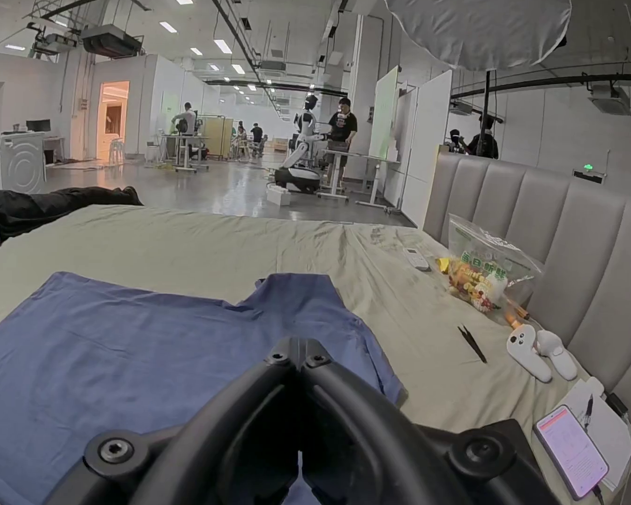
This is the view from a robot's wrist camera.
<question>Relative to the camera, is the surface at 339,239 nearer than the surface at 94,73?</question>
<answer>Yes.</answer>
<question>distance the surface at 204,181 and the surface at 339,239</question>
<answer>Roughly 4.033 m in a straight line.</answer>
<question>What's the z-distance of the surface at 204,181 from the camera?</question>
<answer>The camera is 4.198 m from the surface at 204,181.</answer>
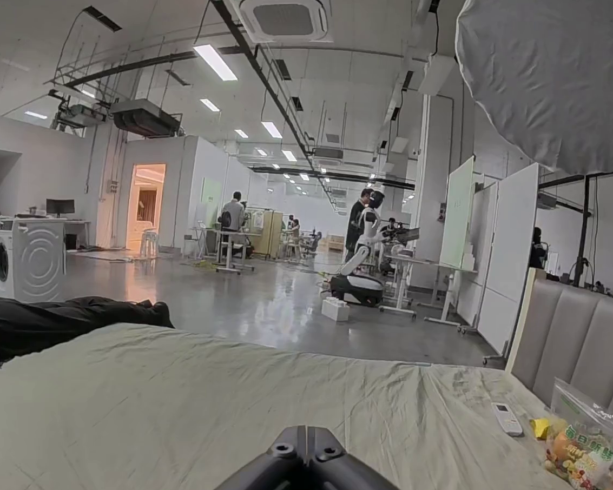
<question>Relative to the camera, is the surface at 362,173 nearer than the surface at 559,371?</question>
<answer>No.</answer>
<question>distance the surface at 399,53 and the surface at 180,116</question>
<answer>Roughly 5.337 m in a straight line.</answer>
<question>What's the z-distance of the surface at 180,116 from the camera?</question>
<answer>The camera is 7.151 m from the surface at 180,116.</answer>
